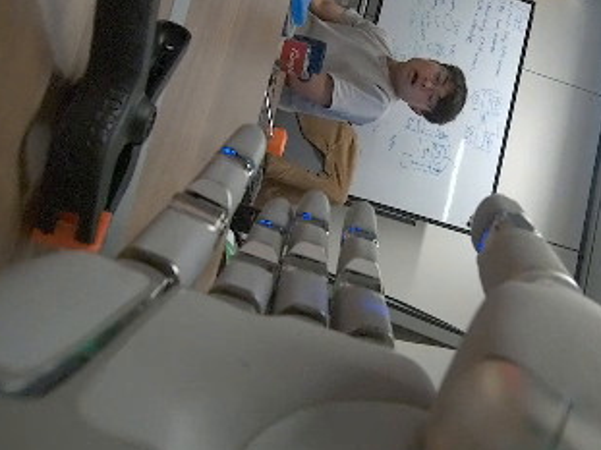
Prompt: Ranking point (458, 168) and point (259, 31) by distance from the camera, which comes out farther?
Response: Point (458, 168) is the farther one.

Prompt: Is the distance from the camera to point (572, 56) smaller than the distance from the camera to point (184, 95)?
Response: no

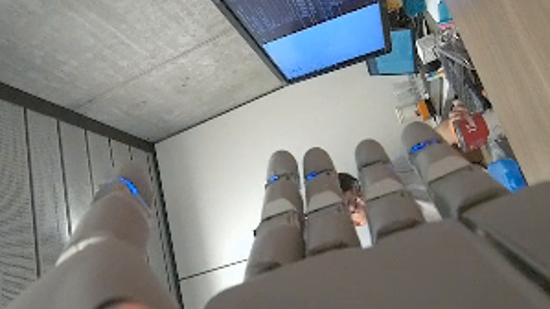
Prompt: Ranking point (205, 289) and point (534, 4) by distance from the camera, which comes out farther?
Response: Point (205, 289) is the farther one.

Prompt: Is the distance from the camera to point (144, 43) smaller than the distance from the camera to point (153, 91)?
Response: yes

